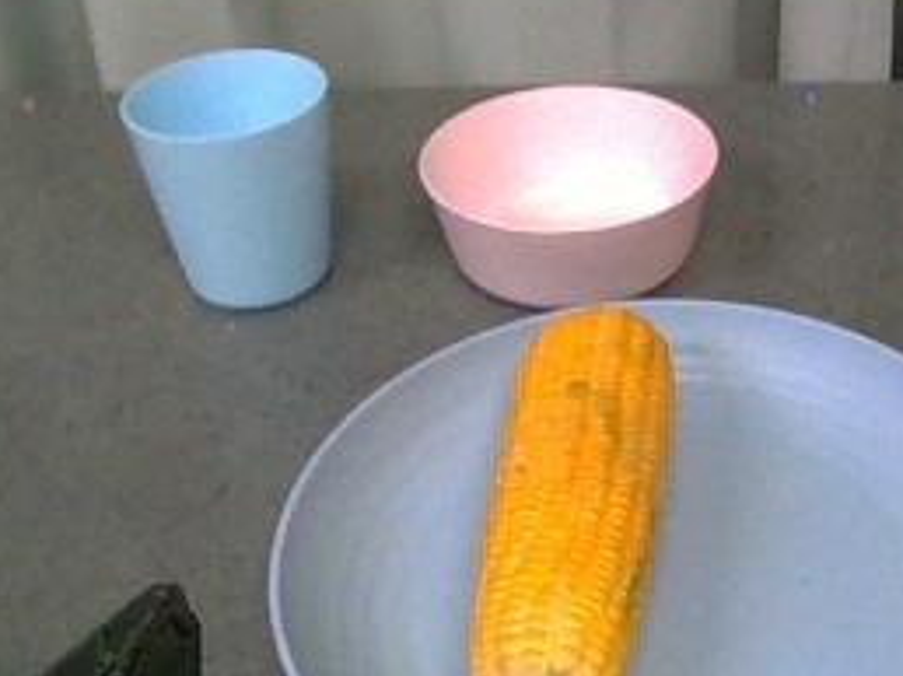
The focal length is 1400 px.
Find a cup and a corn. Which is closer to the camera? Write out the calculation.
Cup: at (229, 96), depth: about 56.5 cm
Corn: at (579, 471), depth: about 39.4 cm
Depths: 39.4 < 56.5
Closer to the camera: corn
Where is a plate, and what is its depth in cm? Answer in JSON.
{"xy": [852, 604], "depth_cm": 40.8}
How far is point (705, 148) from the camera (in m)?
0.568
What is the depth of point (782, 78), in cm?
72.8
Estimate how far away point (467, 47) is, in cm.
70.8
